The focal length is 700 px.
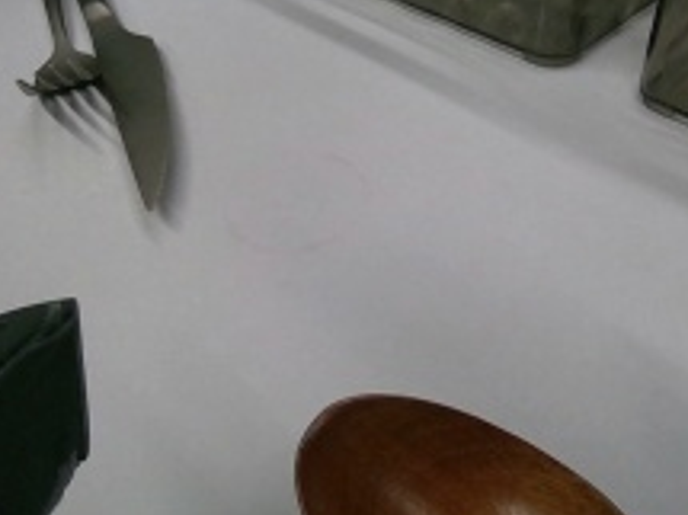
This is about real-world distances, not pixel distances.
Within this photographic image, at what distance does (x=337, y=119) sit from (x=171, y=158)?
51mm

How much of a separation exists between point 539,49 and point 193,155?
0.11 m

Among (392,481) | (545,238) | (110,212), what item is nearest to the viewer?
(392,481)

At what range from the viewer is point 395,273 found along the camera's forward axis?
16.7 cm

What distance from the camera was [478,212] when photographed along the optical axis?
17.8 centimetres

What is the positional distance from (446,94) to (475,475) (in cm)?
13.1

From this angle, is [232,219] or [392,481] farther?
[232,219]

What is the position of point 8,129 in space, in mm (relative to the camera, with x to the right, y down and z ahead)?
(-110, -42, 228)

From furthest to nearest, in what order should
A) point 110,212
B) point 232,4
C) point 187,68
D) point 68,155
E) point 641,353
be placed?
point 232,4
point 187,68
point 68,155
point 110,212
point 641,353

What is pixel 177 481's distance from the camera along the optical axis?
13.6 cm

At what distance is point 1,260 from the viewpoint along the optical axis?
0.609 ft

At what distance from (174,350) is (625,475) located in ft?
0.32

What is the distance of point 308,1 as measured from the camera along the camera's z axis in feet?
0.86

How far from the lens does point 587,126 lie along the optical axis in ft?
0.64

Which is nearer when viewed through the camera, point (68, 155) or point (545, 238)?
point (545, 238)

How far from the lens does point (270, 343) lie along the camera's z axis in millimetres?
157

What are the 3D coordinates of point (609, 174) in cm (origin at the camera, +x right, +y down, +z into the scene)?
(6.9, -2.2, 18.2)

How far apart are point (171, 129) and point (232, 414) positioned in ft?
0.35

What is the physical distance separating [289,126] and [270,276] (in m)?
0.06

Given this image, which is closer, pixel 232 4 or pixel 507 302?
pixel 507 302

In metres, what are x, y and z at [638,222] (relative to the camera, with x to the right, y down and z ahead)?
(0.072, -0.009, 0.169)

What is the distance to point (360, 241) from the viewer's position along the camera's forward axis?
175 mm

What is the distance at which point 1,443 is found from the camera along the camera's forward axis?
0.06 meters
